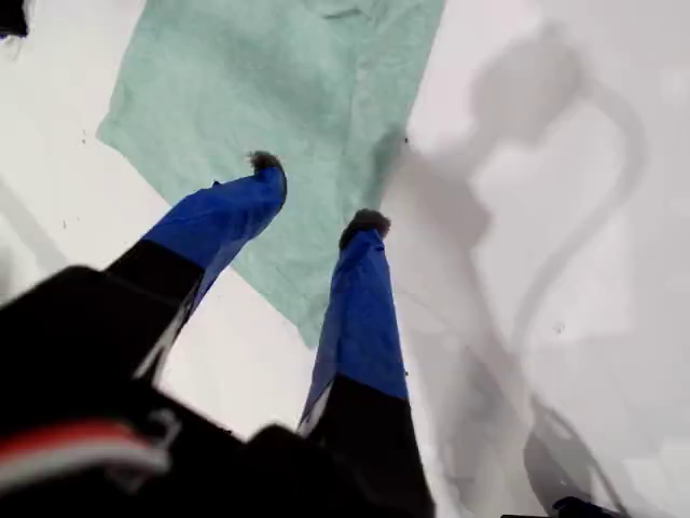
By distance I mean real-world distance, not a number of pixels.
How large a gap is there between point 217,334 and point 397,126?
0.687 ft

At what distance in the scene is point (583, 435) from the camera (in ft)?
0.959

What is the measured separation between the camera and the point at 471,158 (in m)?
0.303

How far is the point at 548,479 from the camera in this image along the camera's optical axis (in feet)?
0.993

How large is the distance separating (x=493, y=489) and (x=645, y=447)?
3.45 inches

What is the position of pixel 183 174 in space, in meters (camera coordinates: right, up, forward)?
(-0.120, 0.065, 0.404)

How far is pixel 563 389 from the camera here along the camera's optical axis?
0.295 m

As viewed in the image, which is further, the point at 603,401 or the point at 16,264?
the point at 16,264

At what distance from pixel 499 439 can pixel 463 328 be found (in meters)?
0.068

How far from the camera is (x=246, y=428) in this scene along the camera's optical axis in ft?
1.320

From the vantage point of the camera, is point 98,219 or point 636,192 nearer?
point 636,192

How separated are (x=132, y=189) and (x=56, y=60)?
14.0 centimetres

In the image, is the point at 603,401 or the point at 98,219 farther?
the point at 98,219

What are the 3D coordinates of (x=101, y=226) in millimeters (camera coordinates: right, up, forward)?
(-205, 28, 456)

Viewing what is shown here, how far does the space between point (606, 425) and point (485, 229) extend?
12.3cm

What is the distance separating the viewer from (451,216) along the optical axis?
0.313 m

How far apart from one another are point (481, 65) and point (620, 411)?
0.202 meters

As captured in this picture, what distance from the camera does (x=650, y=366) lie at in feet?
0.902

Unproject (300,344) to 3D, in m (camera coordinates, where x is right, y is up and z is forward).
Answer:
(-0.029, -0.060, 0.373)

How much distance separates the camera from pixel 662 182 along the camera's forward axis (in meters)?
0.263

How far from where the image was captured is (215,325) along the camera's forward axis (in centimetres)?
40.8
